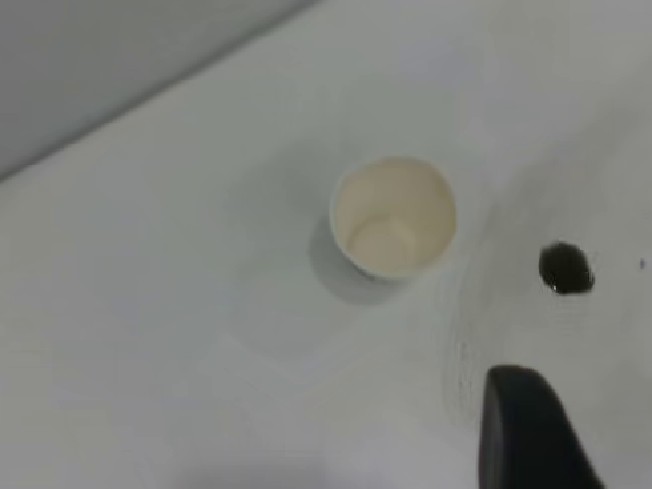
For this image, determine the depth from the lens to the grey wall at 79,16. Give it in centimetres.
58.7 centimetres
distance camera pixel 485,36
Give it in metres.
0.730 metres
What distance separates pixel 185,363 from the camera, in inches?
25.8 inches
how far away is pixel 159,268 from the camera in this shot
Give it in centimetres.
67.6 centimetres
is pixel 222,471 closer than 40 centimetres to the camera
No
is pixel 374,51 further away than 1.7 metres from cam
No
